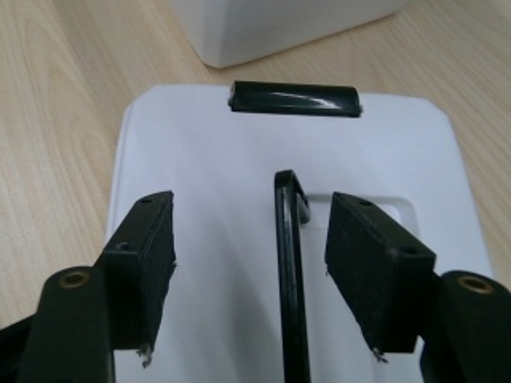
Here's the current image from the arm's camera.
Prompt: How long is the black latch clip, as best you can tell? Measure in mm. Roughly is fine.
Response: 69 millimetres

Prompt: Tell me the distance from the viewpoint to the black latch clip. Measure in mm. Roughly is fine.
Response: 185 millimetres

Prompt: Check whether the black latch clip measures more than 33 millimetres from side to side.
Response: no

